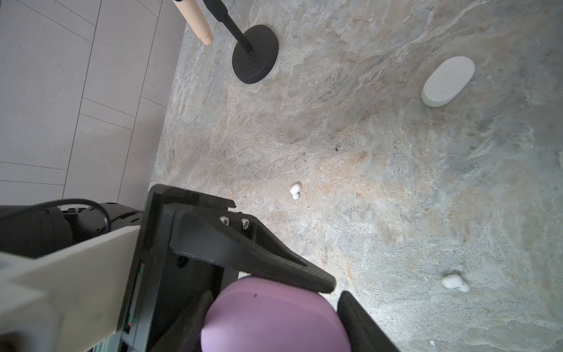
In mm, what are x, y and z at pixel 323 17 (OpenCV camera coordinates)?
(98, -304, 380)

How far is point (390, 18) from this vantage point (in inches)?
12.77

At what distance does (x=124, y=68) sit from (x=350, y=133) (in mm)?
622

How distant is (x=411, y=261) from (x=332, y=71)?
0.324 meters

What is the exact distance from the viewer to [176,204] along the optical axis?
109mm

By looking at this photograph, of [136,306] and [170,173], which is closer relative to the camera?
[136,306]

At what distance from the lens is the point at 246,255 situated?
0.094 meters

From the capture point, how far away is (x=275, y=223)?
15.76 inches

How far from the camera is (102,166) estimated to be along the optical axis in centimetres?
56.9

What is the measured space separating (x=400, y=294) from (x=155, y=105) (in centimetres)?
76.8

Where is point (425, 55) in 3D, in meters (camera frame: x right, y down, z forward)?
(0.233, -0.186, 0.299)

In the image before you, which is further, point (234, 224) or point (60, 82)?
point (60, 82)

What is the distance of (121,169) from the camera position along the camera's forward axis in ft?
1.994

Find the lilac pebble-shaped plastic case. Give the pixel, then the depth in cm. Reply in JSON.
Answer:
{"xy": [273, 326], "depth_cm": 7.5}

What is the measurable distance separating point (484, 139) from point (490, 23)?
0.148 m

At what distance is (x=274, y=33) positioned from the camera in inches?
16.97

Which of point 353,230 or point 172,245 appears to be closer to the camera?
point 172,245

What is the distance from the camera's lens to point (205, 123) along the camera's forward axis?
1.685ft
